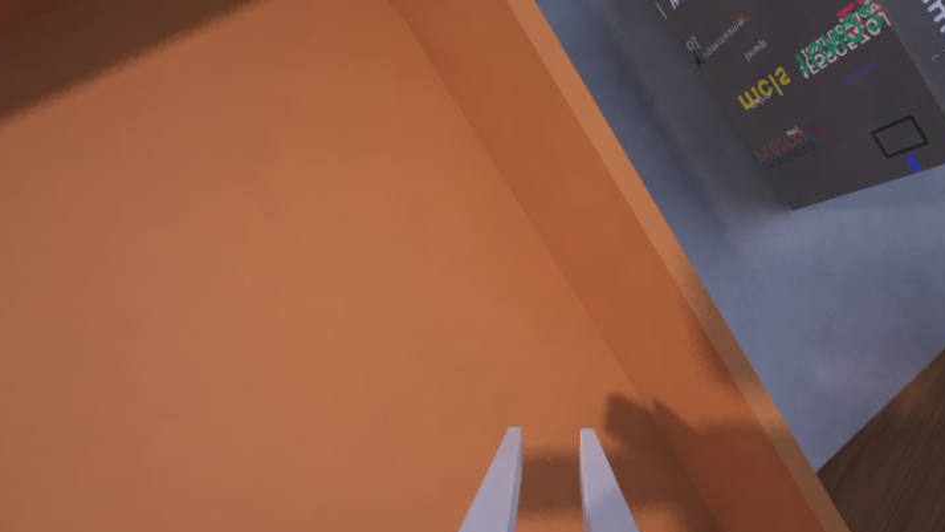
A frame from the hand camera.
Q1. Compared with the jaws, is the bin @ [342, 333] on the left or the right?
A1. Left.

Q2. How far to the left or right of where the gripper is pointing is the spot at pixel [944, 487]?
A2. 0.151 meters to the right.

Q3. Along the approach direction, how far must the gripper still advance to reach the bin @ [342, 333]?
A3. Approximately 0.038 meters.

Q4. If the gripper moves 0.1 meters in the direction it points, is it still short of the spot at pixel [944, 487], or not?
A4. No.

